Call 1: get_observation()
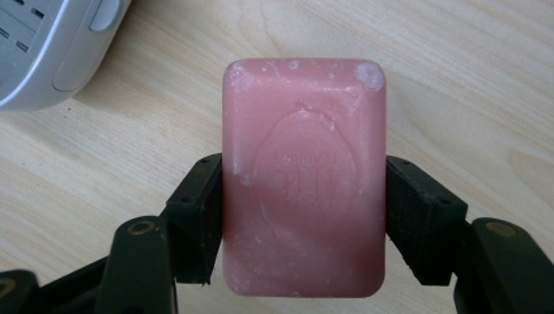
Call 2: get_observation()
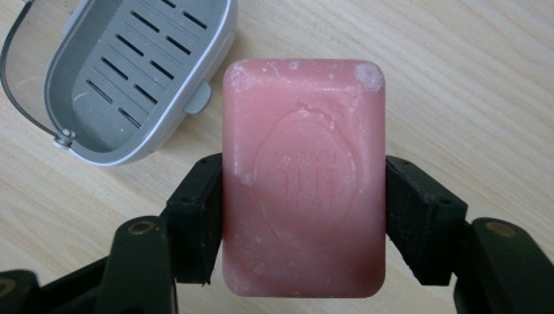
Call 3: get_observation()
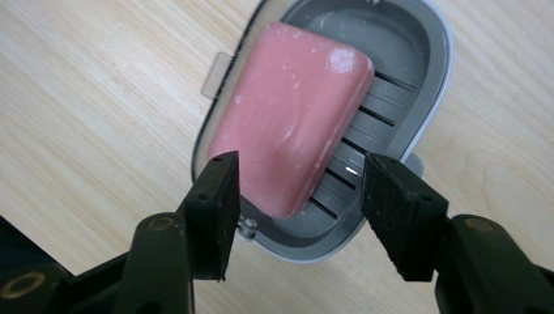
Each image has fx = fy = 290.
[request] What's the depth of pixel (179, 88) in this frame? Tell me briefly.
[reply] 18.2 cm or so.
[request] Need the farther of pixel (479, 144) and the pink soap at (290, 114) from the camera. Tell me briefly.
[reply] It's pixel (479, 144).
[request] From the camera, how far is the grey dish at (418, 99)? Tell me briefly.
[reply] 12.8 cm, roughly.
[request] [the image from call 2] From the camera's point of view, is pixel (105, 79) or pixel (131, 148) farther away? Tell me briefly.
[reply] Pixel (105, 79), I'd say.
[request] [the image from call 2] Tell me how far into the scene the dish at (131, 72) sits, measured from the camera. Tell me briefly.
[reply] Its depth is about 16.5 cm.
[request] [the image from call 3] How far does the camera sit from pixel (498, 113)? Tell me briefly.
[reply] About 16.1 cm from the camera.
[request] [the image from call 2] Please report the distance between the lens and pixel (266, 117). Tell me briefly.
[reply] Roughly 8.4 cm from the viewpoint.
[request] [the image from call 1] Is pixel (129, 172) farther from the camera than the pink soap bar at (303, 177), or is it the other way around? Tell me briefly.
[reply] Pixel (129, 172) is the farther one.
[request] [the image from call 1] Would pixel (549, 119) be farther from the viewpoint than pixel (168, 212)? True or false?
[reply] true
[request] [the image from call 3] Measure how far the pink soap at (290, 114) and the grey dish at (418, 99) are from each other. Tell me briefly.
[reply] That's roughly 5.9 cm.
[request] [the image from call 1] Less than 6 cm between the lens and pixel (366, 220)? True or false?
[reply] false
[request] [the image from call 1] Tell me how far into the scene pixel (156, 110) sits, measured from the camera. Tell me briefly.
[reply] Approximately 16.5 cm.
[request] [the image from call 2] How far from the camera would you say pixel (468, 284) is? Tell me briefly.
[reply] Looks like 6.6 cm.
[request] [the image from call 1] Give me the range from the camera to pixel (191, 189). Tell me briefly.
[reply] I'd estimate 7.6 cm.
